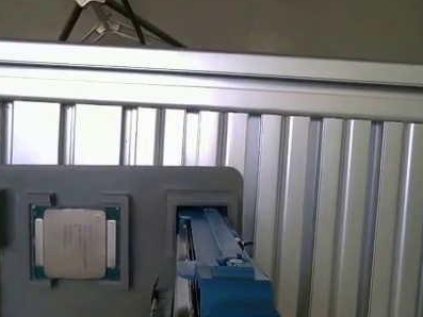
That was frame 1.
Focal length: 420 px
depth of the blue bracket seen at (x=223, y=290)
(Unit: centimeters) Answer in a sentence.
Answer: The camera is 11.7cm from the blue bracket seen at (x=223, y=290).
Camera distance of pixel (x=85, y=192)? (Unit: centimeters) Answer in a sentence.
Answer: The depth is 25.3cm.
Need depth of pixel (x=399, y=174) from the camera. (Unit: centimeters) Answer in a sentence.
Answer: The camera is 28.7cm from pixel (x=399, y=174).
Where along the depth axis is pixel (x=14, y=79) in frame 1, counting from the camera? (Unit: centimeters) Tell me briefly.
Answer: Estimated at 25.8cm.
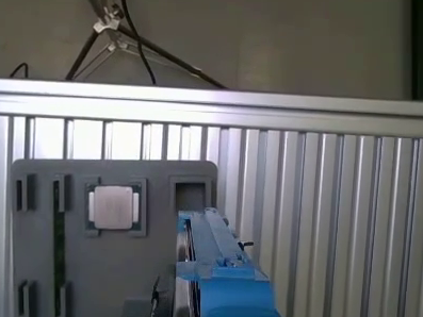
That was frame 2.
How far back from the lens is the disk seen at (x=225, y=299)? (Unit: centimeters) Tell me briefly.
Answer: Somewhere near 11.2cm.
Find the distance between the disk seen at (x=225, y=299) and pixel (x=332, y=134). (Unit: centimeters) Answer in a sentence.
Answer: It comes to 36.3cm.
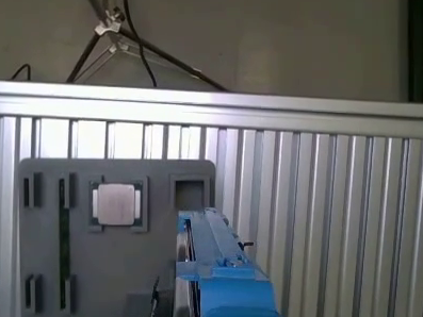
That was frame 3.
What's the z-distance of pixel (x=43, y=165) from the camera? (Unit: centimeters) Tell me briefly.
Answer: 42.4cm.
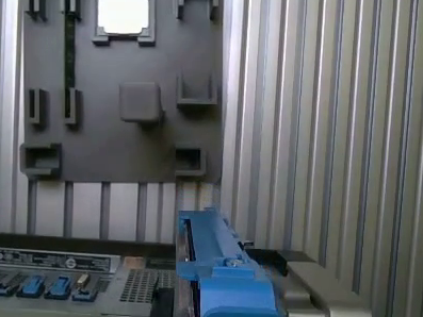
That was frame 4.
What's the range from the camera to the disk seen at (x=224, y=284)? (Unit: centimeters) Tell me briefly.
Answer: Approximately 11.5cm.
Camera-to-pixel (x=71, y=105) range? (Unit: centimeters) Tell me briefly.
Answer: Looks like 41.4cm.
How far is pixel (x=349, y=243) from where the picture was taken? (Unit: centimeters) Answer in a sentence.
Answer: That's 46.5cm.
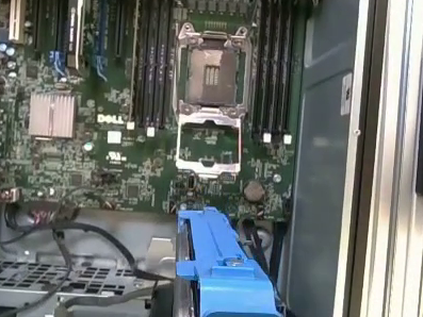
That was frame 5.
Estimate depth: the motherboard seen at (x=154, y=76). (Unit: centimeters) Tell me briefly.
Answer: Close to 43.0cm.
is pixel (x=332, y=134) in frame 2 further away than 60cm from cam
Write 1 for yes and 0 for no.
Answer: 0
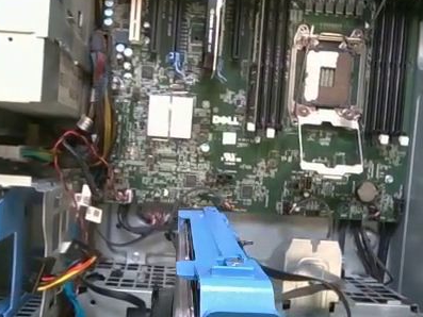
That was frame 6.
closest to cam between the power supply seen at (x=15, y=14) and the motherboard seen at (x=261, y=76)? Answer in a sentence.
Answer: Pretty sure it's the power supply.
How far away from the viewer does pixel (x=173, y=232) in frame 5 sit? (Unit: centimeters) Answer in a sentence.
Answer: The depth is 44.6cm.
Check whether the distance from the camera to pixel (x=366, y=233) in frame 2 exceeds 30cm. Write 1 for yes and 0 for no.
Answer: 1
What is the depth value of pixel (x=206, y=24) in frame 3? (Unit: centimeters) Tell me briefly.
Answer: Roughly 127.5cm.
